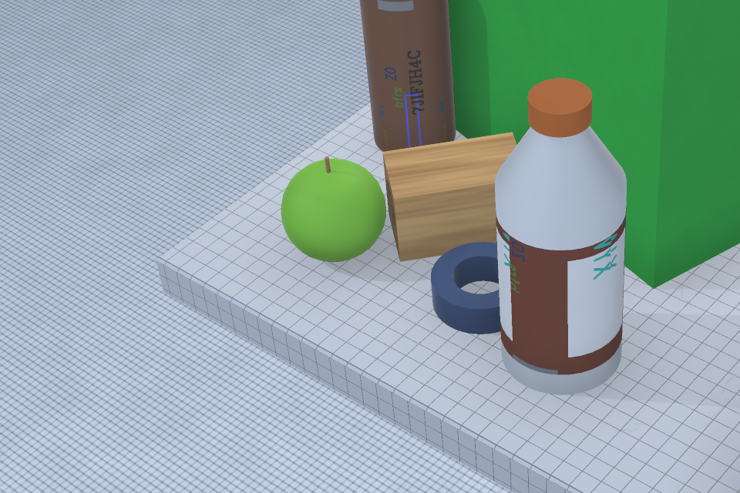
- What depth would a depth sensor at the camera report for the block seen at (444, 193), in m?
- I'd estimate 0.840 meters.
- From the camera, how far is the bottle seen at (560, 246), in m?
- I'd say 0.710 meters.
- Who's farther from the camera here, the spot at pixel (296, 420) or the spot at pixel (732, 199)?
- The spot at pixel (296, 420), I'd say.
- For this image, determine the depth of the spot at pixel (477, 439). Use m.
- Depth: 0.760 meters.
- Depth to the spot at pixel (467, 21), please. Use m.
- It's 0.891 meters away.
